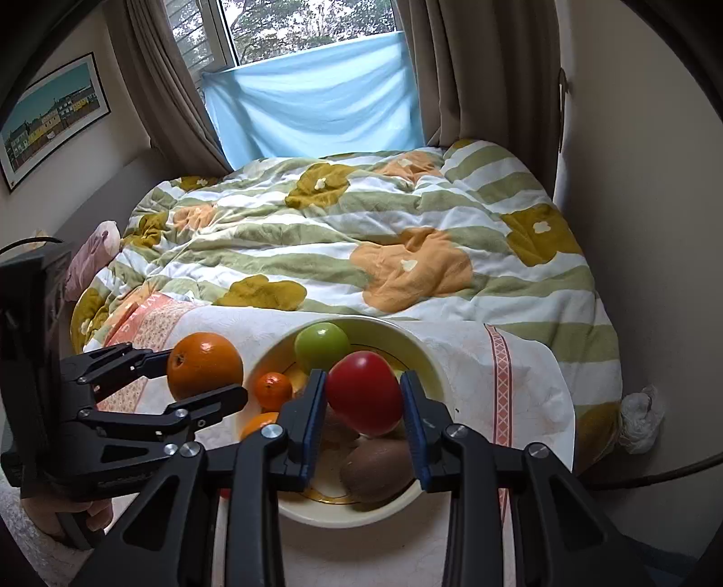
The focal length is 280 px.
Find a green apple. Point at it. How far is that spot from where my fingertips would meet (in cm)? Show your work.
Where the fingertips would meet: at (364, 385), depth ≈ 12.9 cm
Green apple: at (322, 345), depth ≈ 24.1 cm
Forward = object depth - fingertip depth = 24.1 - 12.9 = 11.2 cm
Right of the fingertips ≈ -3.6 cm
Down from the fingertips ≈ -0.4 cm
Distance = √(forward² + right² + down²) = √(11.2² + (-3.6)² + (-0.4)²) = 11.8 cm
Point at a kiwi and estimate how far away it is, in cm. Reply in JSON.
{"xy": [377, 470], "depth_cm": 17.5}
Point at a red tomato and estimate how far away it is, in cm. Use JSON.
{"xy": [364, 390], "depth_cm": 10.4}
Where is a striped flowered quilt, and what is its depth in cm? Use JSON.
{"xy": [362, 235], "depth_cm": 70.5}
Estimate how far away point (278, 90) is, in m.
1.04
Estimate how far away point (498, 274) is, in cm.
54.0
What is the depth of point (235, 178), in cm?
119.0
